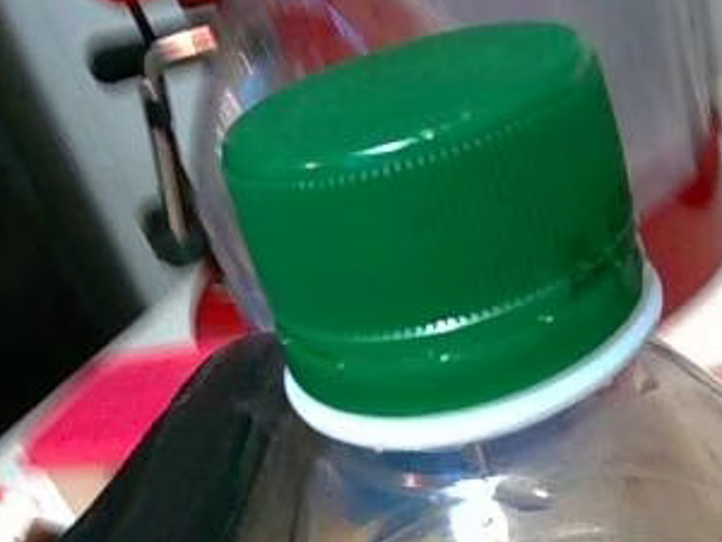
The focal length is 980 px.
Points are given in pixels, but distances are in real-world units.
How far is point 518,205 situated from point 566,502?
0.027m

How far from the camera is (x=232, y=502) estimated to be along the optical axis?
0.068 meters

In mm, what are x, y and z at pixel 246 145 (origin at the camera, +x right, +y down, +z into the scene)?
(-8, -9, 70)

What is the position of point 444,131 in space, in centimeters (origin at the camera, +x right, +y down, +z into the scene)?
(0.5, -0.9, 6.1)

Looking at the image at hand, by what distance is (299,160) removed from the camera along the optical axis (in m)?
0.064

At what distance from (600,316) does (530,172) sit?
0.042 ft

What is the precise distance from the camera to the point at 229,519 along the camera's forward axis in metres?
0.067

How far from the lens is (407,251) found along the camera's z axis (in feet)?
0.208

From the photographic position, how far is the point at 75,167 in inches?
28.85

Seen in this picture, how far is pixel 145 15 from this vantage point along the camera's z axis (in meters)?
0.463

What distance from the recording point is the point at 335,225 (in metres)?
0.064

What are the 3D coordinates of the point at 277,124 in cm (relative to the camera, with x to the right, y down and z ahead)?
(-0.6, -1.1, 7.2)

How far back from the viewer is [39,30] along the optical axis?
686 millimetres

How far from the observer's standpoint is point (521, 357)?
0.067 metres

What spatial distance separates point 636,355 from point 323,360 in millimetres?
23

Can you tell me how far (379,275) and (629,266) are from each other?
0.78 inches
